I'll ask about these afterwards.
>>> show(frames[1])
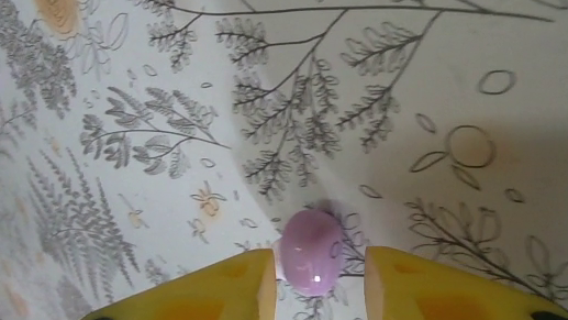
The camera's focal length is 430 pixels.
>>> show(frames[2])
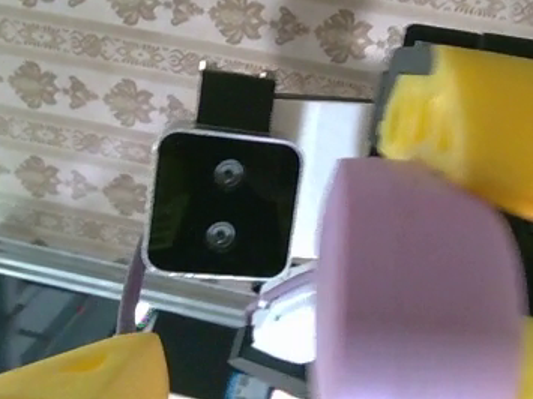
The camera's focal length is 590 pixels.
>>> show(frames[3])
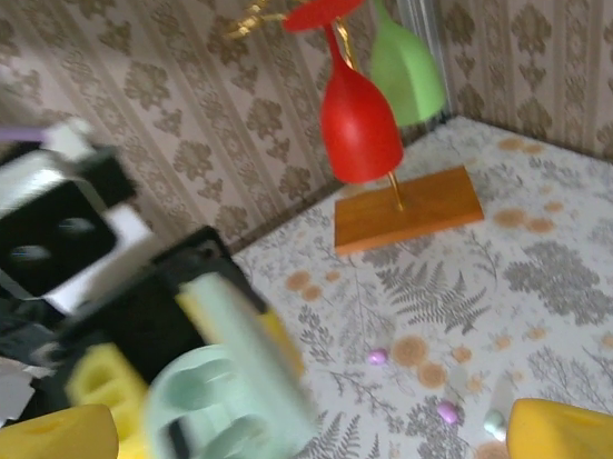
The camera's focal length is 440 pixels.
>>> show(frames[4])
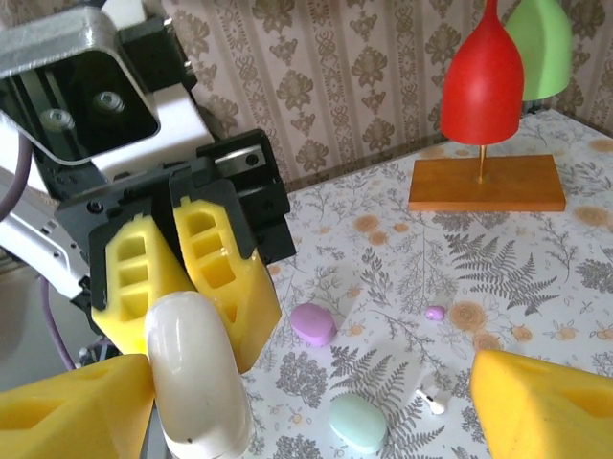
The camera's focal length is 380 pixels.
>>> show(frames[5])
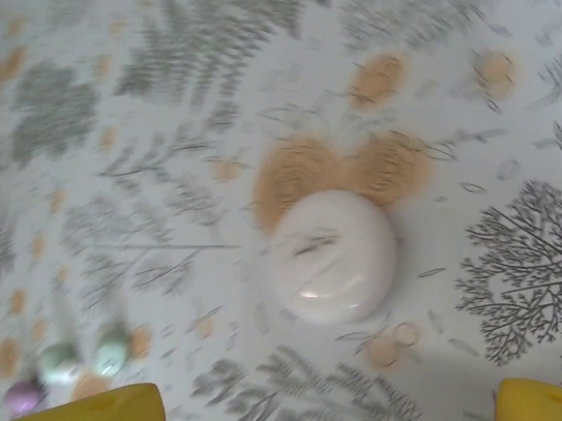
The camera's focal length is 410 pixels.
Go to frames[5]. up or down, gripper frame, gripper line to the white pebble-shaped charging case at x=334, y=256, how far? 1.1 centimetres up
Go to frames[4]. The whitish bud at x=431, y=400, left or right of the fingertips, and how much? 12.0 centimetres to the right
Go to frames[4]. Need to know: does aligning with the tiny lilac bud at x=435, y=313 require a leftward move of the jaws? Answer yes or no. No
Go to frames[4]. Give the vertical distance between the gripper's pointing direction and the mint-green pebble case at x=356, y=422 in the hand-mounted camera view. 24.2 centimetres down
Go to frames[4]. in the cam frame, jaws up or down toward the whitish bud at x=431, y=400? Down
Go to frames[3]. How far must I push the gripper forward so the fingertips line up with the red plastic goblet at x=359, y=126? Approx. 37.1 centimetres
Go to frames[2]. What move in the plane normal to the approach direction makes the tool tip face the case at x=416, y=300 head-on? 0.8 centimetres to the right, 2.2 centimetres up
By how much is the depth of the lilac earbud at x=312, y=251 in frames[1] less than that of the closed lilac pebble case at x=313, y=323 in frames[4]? 34.3 centimetres
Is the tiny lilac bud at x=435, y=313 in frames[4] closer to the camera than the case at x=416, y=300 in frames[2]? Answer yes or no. No
